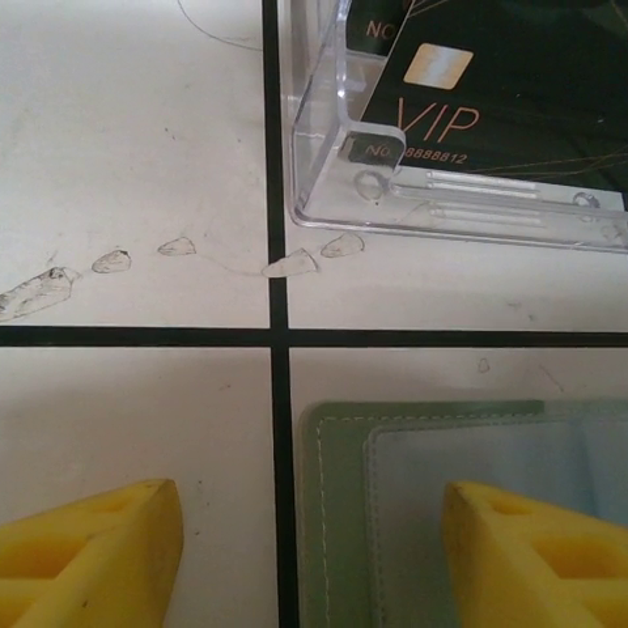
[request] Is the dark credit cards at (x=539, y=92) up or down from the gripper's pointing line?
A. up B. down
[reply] A. up
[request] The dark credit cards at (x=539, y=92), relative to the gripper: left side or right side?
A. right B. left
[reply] A. right
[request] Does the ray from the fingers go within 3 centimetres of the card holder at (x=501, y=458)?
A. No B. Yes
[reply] A. No
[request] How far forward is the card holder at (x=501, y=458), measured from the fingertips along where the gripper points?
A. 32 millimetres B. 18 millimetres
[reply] B. 18 millimetres
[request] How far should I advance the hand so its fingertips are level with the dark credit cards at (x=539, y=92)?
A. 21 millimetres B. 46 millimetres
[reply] B. 46 millimetres
